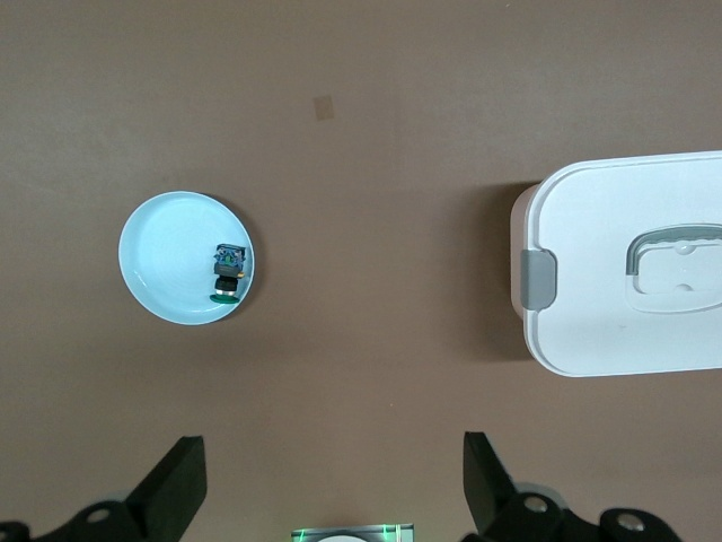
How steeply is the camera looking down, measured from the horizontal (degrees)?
About 79°

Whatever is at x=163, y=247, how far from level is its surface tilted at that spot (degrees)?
About 2°

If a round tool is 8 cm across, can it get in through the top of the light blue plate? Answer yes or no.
Yes

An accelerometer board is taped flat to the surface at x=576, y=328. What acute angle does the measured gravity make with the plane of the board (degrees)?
About 89°

